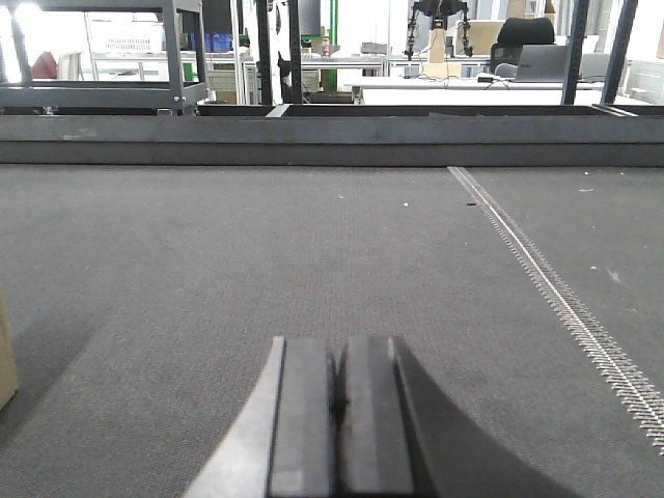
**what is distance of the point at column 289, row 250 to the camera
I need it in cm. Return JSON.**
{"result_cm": 56}

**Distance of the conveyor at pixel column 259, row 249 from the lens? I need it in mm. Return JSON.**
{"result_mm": 563}

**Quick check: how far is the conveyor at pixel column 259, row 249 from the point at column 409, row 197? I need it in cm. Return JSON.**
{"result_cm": 26}

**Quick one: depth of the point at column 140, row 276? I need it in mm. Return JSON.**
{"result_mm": 504}

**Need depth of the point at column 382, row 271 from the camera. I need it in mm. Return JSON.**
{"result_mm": 509}

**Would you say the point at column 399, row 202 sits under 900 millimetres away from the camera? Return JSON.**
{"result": true}

